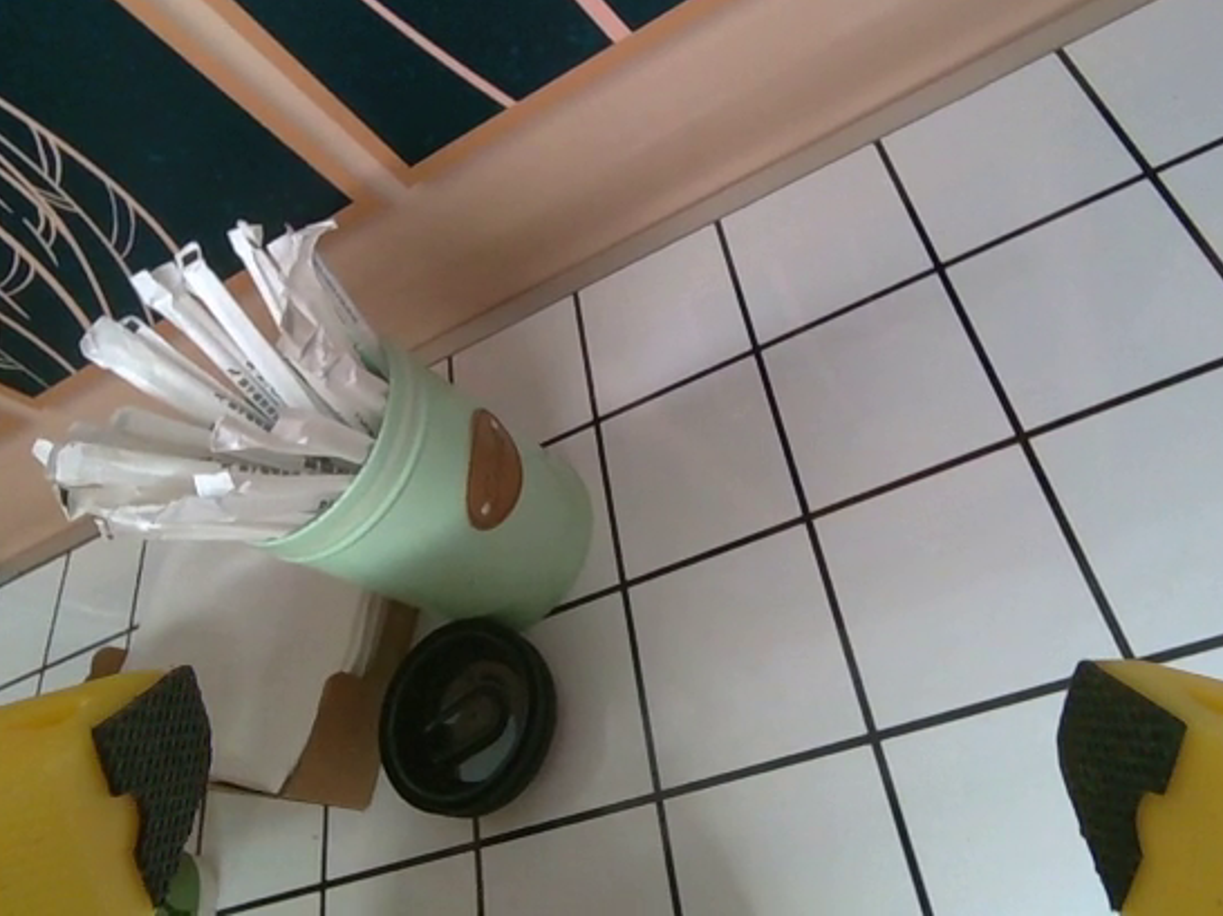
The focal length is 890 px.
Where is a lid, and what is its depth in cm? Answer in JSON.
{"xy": [471, 717], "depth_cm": 43.6}
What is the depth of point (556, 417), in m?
0.520
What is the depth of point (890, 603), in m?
0.376
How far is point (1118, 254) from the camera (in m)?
0.394
